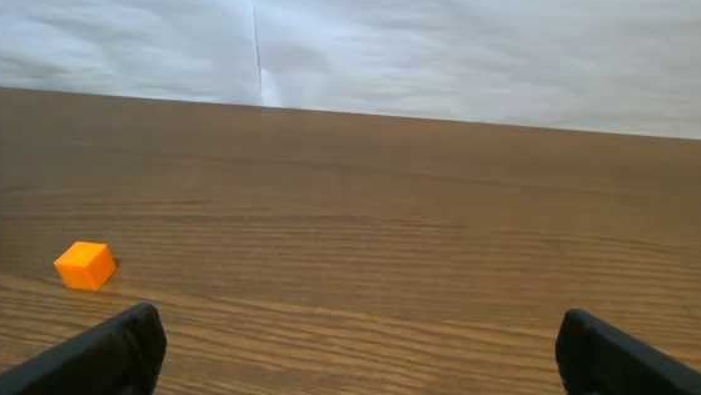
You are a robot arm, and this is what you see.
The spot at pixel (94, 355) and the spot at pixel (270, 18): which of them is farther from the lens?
The spot at pixel (270, 18)

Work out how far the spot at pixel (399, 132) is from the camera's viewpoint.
57.8 centimetres

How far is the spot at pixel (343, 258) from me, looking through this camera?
35.9 centimetres

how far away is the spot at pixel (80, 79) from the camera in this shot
67.0 centimetres

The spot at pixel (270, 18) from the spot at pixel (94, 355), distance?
57.6 centimetres

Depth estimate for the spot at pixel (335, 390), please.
25.6 centimetres

